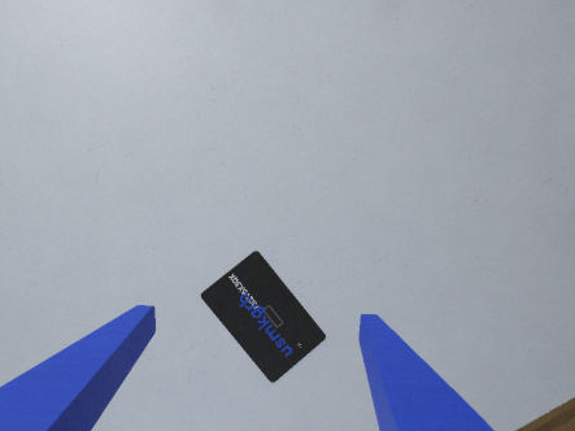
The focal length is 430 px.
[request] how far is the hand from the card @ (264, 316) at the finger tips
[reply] 0.172 m
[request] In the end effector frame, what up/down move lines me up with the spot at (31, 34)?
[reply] 0.125 m up
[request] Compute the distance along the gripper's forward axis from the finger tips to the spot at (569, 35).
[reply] 0.271 m
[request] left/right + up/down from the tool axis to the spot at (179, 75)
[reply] 0.077 m left, 0.098 m up
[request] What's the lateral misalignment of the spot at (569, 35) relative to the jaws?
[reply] 0.244 m right
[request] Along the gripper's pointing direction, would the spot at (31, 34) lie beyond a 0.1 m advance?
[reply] Yes
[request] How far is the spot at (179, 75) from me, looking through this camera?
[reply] 0.318 m
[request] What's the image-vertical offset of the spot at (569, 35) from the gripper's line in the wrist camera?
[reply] 0.135 m up
